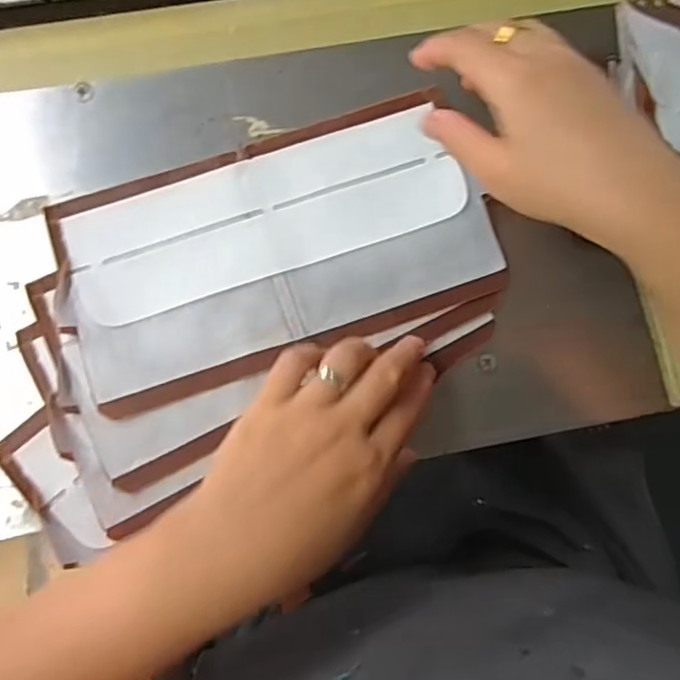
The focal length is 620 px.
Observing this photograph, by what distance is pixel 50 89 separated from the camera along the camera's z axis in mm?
352

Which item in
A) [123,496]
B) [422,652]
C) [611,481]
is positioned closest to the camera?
[422,652]

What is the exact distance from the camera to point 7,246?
33.9 centimetres

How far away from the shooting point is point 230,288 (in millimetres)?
330

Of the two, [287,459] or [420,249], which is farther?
[420,249]

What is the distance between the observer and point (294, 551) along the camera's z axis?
24.9 centimetres

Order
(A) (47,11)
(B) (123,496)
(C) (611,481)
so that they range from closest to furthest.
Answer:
(B) (123,496) < (A) (47,11) < (C) (611,481)

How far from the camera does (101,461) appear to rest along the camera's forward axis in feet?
1.037

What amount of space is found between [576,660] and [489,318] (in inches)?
6.76

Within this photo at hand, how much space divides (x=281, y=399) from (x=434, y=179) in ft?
0.505

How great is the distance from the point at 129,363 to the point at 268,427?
0.097m

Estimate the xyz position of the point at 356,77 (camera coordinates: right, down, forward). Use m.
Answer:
(0.010, -0.151, 0.359)

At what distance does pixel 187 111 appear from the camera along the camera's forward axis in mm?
358

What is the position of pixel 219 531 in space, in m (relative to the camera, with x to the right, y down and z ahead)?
(-0.047, 0.074, 0.241)

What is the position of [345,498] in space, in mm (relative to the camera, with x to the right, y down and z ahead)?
(2, 65, 258)

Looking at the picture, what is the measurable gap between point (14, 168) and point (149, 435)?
0.561 ft

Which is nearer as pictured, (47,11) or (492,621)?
(492,621)

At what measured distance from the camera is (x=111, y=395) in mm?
317

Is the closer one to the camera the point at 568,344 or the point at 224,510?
the point at 224,510

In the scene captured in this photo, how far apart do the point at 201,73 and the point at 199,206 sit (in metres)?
0.082

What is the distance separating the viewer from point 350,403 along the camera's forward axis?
0.272 m

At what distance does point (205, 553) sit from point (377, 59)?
28.0 cm

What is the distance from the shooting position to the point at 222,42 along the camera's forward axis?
36.1 centimetres
